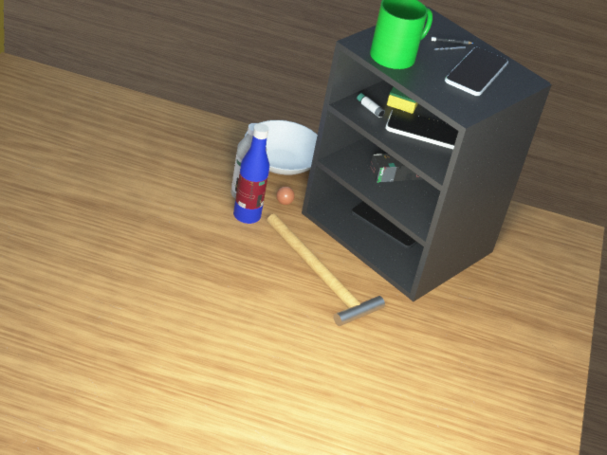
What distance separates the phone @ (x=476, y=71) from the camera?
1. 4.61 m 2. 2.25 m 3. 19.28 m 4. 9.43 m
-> 2.
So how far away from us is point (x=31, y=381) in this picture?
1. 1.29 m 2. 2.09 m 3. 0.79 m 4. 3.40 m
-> 2.
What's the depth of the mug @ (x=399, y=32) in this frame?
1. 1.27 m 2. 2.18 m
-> 2.
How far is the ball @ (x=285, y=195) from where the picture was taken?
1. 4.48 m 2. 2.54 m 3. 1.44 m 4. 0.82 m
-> 2.
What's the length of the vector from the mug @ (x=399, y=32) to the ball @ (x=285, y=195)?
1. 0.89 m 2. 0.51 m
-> 2.
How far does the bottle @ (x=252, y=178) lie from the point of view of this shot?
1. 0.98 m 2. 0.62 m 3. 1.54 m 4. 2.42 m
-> 4.
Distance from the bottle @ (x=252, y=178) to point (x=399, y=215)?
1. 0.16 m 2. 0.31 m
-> 2.
